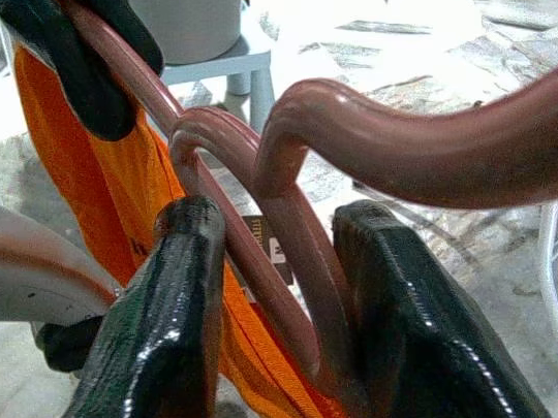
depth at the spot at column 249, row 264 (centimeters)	9.6
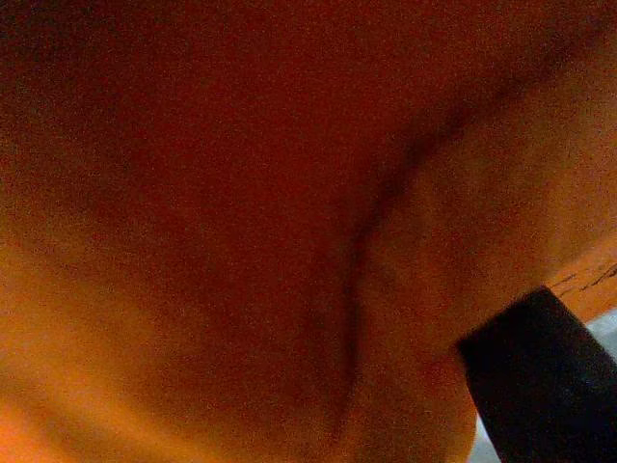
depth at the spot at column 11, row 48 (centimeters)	7.1
